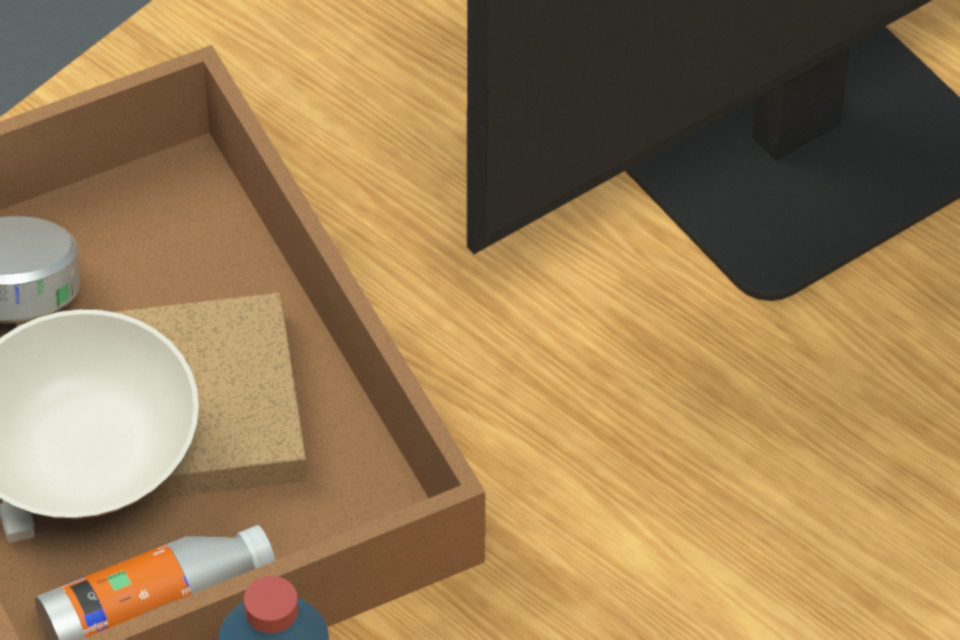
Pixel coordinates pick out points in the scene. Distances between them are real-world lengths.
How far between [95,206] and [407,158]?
210 mm

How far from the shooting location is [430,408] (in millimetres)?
2274

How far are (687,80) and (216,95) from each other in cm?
32.5

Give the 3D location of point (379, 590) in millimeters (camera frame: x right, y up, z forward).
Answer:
(-61, -163, 2262)

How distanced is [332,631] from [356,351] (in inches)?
7.52

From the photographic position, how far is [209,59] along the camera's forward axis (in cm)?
244.7

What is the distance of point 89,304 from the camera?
2.413 metres

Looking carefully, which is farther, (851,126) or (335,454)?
(851,126)

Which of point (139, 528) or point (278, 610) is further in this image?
point (139, 528)

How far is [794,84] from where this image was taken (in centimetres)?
242.8

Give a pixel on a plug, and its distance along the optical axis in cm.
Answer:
[16,522], 229.6 cm

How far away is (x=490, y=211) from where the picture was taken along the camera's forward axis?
7.508 ft

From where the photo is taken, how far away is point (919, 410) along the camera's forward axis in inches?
93.23

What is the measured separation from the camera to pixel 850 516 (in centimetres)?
231.8

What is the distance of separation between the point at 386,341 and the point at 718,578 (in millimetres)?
250

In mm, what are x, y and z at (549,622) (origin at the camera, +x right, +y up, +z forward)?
(42, -183, 2269)

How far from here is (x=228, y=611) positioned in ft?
7.222

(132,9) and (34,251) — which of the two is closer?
(34,251)
